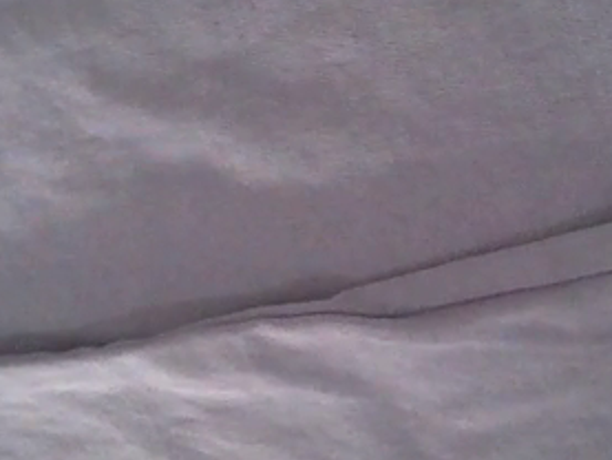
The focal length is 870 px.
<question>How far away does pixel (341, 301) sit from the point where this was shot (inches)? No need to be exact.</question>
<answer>7</answer>
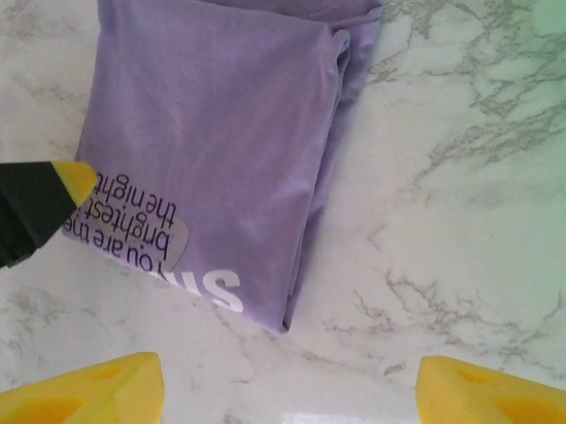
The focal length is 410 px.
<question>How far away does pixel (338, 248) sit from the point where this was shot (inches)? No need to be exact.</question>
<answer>11</answer>
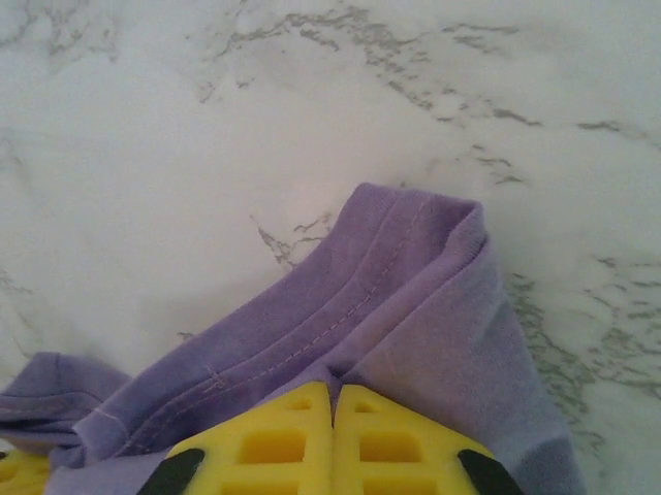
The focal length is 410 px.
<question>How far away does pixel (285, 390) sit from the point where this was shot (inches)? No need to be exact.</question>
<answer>4</answer>
